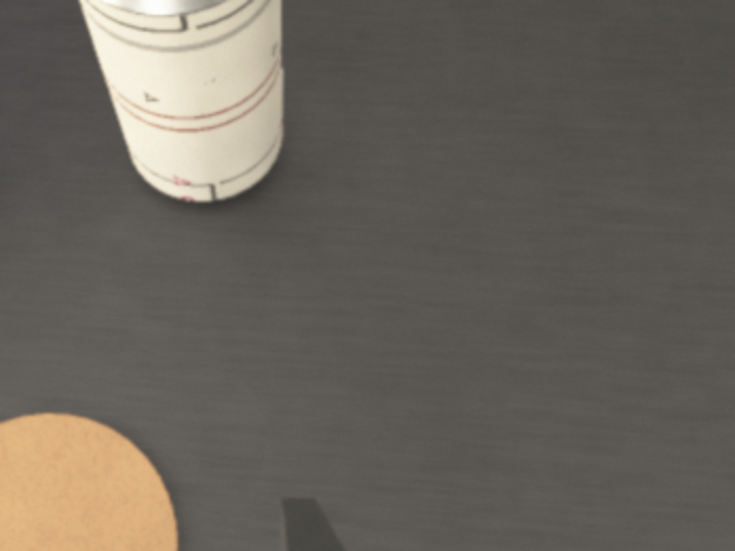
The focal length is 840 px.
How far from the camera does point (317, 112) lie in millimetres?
371

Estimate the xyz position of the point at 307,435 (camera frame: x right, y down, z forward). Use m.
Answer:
(-0.023, 0.060, 0.315)

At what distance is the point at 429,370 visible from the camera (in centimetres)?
32.9

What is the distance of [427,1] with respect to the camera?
39.9 cm

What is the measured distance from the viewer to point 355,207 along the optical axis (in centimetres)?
35.4

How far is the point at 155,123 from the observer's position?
0.29 metres

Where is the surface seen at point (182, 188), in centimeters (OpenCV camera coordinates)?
(-7.5, -3.5, 33.6)

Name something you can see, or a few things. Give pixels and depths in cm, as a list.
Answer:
- can (186, 45): 25.4 cm

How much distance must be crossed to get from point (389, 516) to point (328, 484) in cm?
2.4

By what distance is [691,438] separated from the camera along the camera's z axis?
1.075ft

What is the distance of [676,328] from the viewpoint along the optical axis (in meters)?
0.34

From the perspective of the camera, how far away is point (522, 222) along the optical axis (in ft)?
1.17
